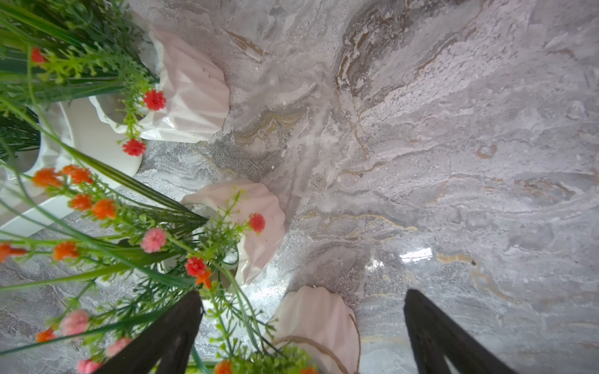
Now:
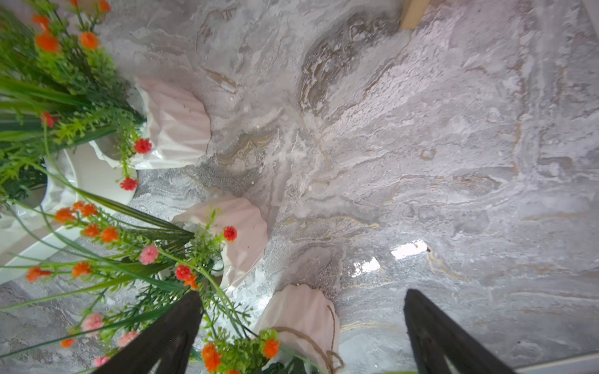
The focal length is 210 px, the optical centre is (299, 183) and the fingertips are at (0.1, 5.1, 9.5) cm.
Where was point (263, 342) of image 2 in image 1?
[296, 369]
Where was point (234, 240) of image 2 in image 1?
[261, 231]
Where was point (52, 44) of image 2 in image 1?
out of view
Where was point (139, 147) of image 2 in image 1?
[150, 101]
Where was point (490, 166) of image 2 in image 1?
[563, 172]
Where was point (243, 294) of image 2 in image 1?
[251, 290]
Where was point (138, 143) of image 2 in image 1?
[149, 95]
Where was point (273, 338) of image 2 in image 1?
[307, 364]
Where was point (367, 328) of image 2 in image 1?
[390, 343]
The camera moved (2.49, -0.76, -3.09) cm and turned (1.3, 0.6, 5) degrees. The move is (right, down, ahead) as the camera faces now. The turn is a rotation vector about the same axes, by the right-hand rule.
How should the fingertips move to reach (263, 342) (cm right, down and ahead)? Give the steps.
Match in image 1: (296, 369)
Lens distortion: small
Without the rotation = (296, 369) rotated by (-1.3, -0.6, -5) degrees = (310, 377)
Disparity in x = 310 - 263 = 47 px
Pixels from centre = 310 - 299 = 11 px
Depth = (focal length * move right - pixels from centre * move ahead) / disparity = (210 * 2.49 - 11 * (-3.09)) / 47 = (522.9 - (-33.99)) / 47 = 556.89 / 47 = 11.8 cm
Right of the camera ≈ -2.0 cm
Down from the camera ≈ 8.3 cm
From the fingertips = (right, down, depth) - fingertips = (-2.0, 8.3, 11.8) - (0.1, 5.1, 9.5) = (-2.1, 3.2, 2.3) cm
Between the fingers? no
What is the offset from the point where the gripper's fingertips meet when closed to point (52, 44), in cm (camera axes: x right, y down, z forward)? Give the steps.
Match in image 1: out of view, so can't triangulate
Depth ≈ 11.2 cm
Right of the camera ≈ -13.2 cm
Down from the camera ≈ -6.9 cm
From the fingertips = (right, down, depth) - fingertips = (-13.2, -6.9, 11.2) - (0.1, 5.1, 9.5) = (-13.3, -12.0, 1.7) cm
Between the fingers? no
